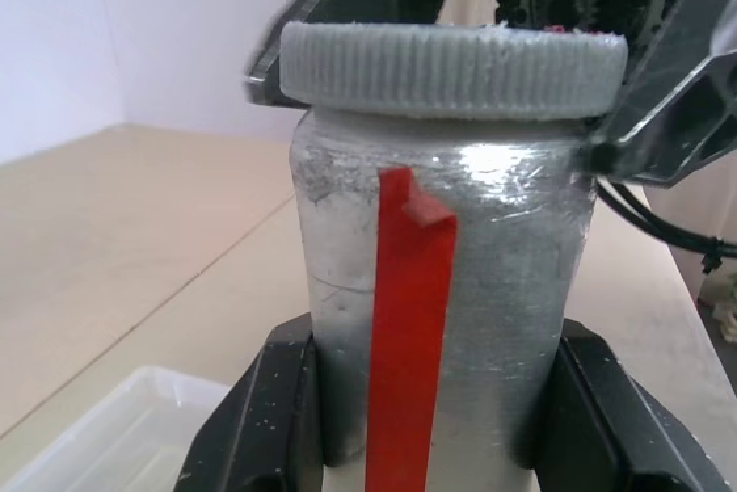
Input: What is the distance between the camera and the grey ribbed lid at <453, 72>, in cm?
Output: roughly 5.6cm
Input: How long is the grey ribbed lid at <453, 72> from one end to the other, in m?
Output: roughly 0.042m
